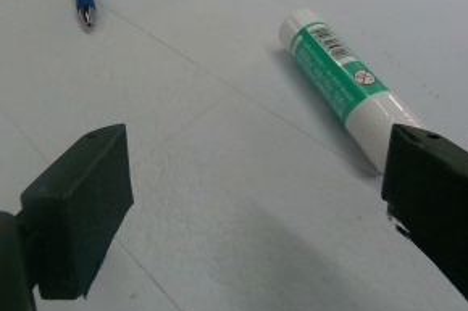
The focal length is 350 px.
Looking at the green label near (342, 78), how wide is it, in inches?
Approximately 0.9 inches.
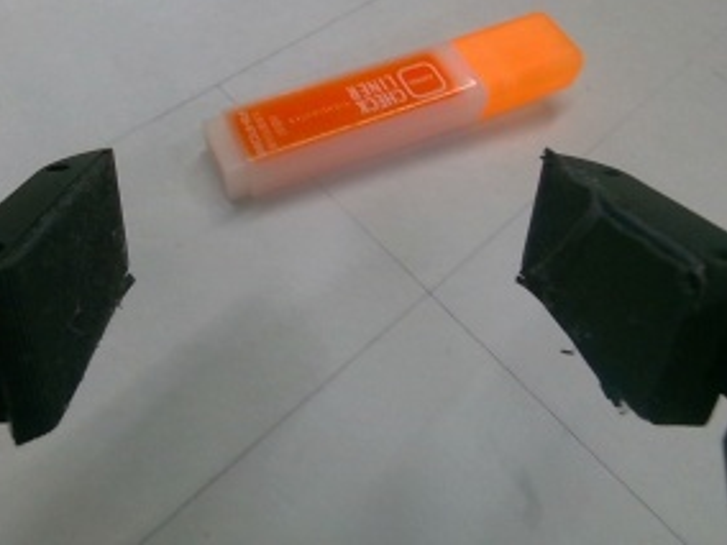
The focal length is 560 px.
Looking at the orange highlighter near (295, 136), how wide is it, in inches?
Approximately 0.9 inches.
